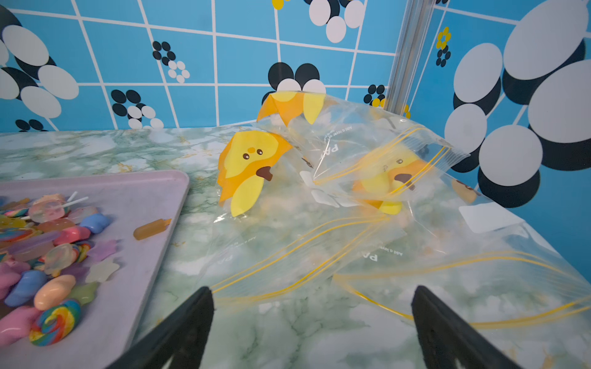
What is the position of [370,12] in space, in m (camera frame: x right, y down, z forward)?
(0.130, -0.321, 0.422)

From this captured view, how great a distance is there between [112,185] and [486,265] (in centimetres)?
44.9

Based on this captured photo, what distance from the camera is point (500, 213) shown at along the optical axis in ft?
0.585

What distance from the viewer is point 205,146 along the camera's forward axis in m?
0.362

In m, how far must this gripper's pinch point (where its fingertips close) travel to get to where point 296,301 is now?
0.094

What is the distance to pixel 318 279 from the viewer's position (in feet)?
0.631

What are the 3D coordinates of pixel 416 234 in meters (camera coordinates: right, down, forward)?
(0.127, 0.059, 0.241)

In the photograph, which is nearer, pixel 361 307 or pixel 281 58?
pixel 361 307

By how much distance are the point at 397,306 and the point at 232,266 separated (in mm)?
152

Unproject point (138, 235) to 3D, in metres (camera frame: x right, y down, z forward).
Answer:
(-0.172, 0.052, 0.210)

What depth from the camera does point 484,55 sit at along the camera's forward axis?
0.317 m

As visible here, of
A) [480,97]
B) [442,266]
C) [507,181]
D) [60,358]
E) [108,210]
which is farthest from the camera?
[480,97]

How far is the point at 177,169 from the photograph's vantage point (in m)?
0.306

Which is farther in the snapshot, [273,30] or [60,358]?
[273,30]

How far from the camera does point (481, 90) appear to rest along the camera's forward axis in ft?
1.066

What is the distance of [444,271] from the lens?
8.16 inches

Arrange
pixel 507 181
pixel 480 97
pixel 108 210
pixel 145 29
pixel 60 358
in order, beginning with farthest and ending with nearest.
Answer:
pixel 145 29, pixel 480 97, pixel 507 181, pixel 108 210, pixel 60 358

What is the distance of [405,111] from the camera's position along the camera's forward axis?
514mm

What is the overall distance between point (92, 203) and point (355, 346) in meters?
0.315

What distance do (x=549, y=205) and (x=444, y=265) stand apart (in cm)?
16.4

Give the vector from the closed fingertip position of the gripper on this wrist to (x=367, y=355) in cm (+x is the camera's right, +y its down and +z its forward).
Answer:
(4.3, 6.9, 5.5)

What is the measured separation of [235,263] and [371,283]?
130 millimetres

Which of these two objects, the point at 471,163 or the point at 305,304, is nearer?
the point at 305,304

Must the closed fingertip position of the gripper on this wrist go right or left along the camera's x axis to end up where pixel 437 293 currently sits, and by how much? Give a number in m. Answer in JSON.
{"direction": "right", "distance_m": 0.118}

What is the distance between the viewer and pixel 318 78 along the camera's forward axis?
0.470 meters

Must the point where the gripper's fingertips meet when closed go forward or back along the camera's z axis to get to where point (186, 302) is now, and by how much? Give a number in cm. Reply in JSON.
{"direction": "back", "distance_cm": 1.7}

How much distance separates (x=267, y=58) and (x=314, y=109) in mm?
290
